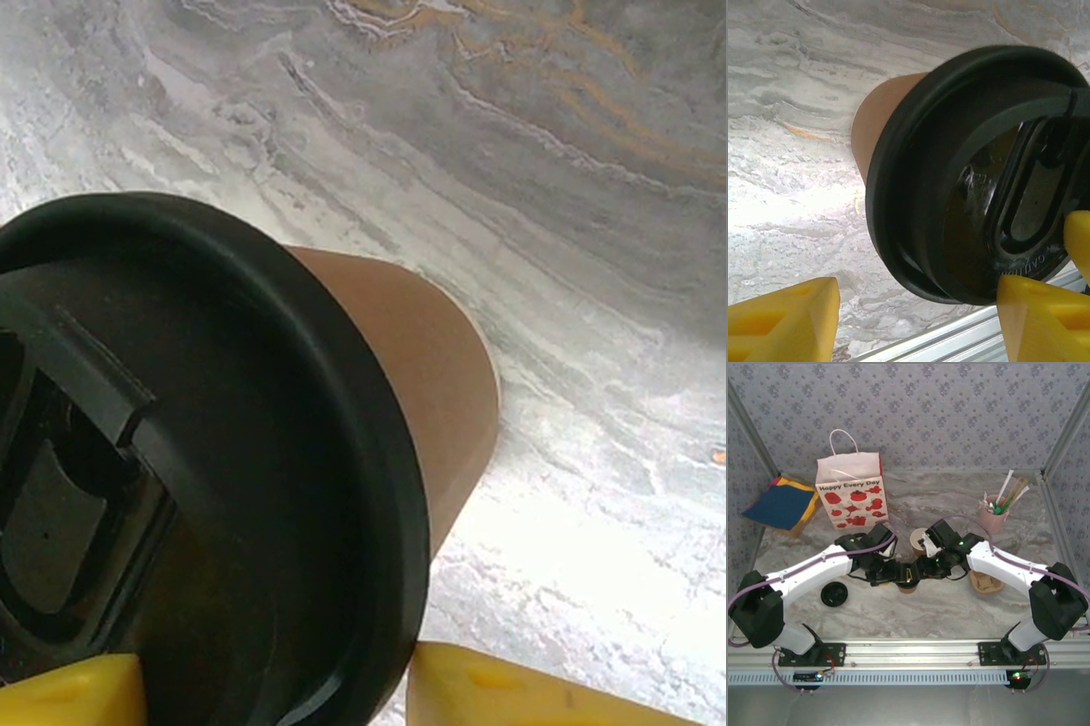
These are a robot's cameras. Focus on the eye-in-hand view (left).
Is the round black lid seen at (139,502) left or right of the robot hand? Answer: Pretty sure it's left.
